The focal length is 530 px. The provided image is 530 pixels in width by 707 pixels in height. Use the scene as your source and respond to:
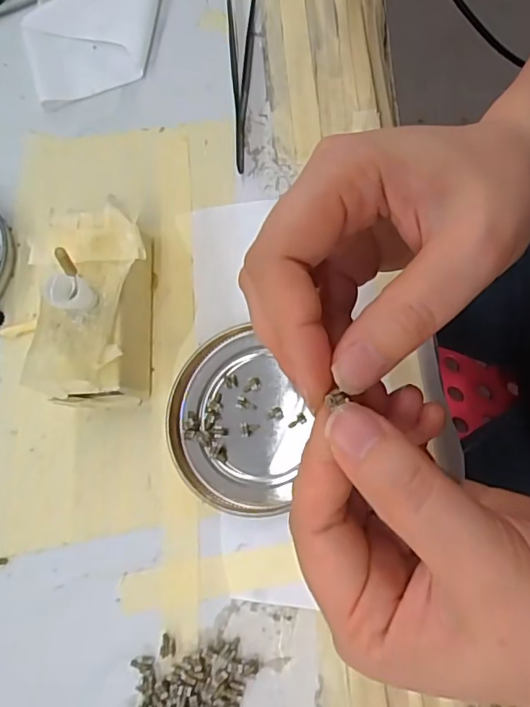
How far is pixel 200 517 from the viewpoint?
0.249 meters

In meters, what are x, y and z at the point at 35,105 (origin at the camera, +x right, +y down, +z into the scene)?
(-0.120, -0.138, 0.296)

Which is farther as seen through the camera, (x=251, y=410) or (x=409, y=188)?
(x=251, y=410)

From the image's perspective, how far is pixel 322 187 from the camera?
14.9 centimetres

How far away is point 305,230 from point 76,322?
124 mm

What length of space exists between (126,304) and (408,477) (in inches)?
5.72

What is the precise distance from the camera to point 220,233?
26.5 centimetres

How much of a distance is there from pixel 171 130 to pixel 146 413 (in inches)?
5.73

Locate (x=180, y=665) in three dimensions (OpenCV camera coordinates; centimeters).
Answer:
(-2.7, 11.7, 24.2)

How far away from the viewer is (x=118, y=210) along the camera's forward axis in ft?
0.786

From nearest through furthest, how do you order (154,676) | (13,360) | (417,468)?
(417,468), (154,676), (13,360)

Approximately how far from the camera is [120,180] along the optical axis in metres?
0.282

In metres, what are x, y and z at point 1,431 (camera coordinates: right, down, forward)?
(-0.112, 0.028, 0.273)

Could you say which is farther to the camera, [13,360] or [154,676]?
[13,360]

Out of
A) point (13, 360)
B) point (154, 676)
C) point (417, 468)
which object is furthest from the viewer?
point (13, 360)

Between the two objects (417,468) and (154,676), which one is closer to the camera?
(417,468)

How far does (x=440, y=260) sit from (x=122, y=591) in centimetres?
19.3

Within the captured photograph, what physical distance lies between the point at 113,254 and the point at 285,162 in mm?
96

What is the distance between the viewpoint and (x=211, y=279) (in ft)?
0.862

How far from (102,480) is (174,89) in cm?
19.8

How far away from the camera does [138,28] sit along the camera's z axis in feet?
0.942

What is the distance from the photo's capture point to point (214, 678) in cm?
23.7

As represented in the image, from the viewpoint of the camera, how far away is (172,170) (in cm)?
27.6
